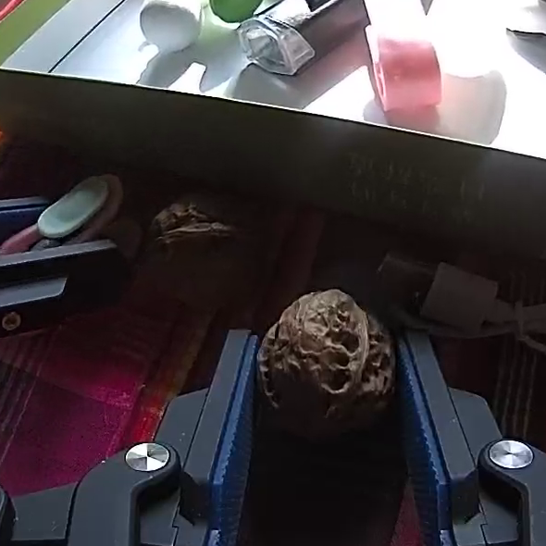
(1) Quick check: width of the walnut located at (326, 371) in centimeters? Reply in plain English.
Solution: I'd estimate 2.7 centimetres.
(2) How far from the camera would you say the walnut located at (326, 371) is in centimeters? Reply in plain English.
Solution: It's about 10.4 centimetres away.
